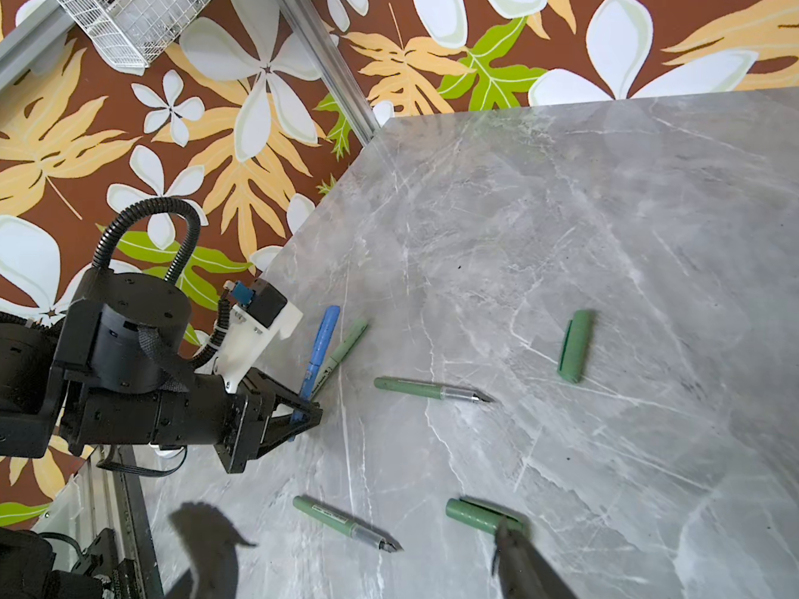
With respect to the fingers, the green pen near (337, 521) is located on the left.
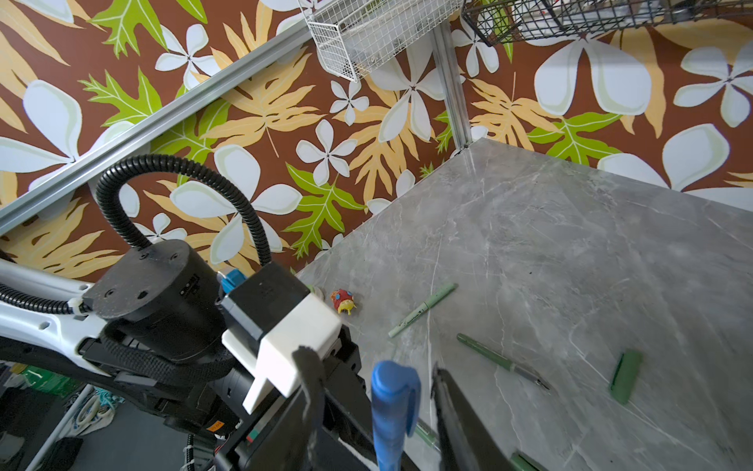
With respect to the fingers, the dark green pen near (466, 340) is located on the right.
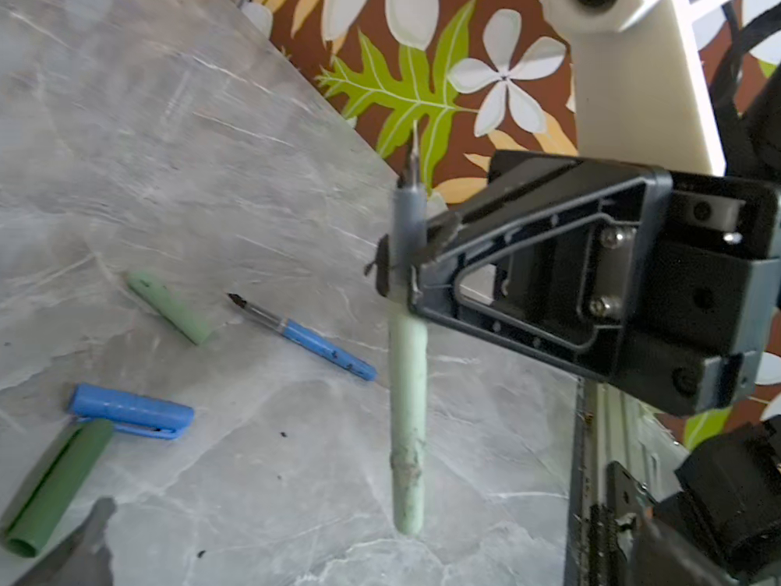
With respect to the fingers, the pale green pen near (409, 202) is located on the right.
